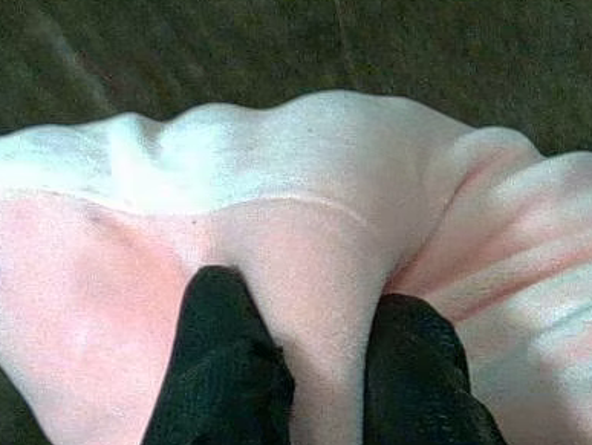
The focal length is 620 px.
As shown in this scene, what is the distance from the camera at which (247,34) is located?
0.393 metres

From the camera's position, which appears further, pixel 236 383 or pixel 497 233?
pixel 497 233

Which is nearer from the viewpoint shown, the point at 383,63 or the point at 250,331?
the point at 250,331

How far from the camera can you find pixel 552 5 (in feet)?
0.880

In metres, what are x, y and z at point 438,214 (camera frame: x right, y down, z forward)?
(0.028, -0.001, 0.125)

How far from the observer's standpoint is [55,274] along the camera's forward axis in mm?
126

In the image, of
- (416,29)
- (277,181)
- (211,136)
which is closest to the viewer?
(277,181)

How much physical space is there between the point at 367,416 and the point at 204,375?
1.8cm

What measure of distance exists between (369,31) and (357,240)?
28.8cm

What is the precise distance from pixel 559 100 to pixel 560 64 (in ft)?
0.055

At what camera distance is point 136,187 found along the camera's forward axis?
0.416ft

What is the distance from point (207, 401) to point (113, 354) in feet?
0.203

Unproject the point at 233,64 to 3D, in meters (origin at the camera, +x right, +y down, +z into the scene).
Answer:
(-0.042, -0.103, 0.412)

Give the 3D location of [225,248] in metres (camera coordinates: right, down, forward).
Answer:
(-0.011, 0.004, 0.094)

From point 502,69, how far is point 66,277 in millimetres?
243

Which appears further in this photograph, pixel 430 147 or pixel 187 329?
pixel 430 147

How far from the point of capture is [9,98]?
18.13 inches

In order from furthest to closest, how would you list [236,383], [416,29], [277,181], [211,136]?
[416,29], [211,136], [277,181], [236,383]

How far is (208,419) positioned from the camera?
0.194 feet

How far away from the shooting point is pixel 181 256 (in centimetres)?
11.2

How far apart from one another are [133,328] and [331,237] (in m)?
0.050

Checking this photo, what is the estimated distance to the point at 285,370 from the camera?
0.066 m

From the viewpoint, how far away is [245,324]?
0.230 feet
